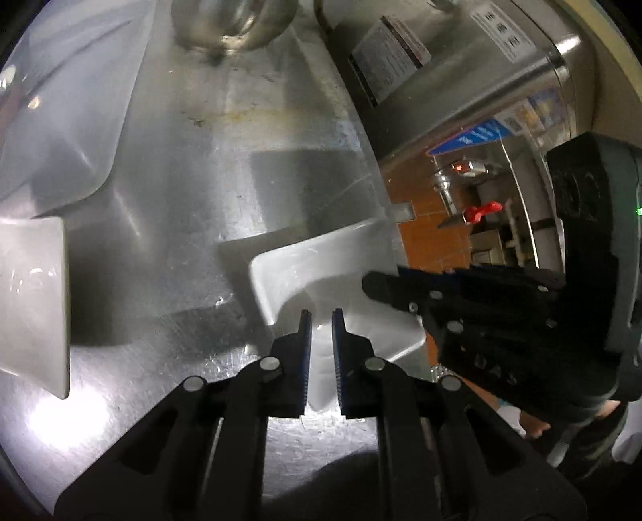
distance from camera to the point at <218, 353> in cm? approx. 12.6 cm
distance from camera to the point at <225, 336> in cm? approx. 12.9 cm
distance from camera to the point at <347, 132> in cm? approx. 19.0 cm
distance from camera to the point at <251, 138> in cm? approx. 15.2 cm
distance from camera to the point at <171, 365> in cm? approx. 11.2 cm
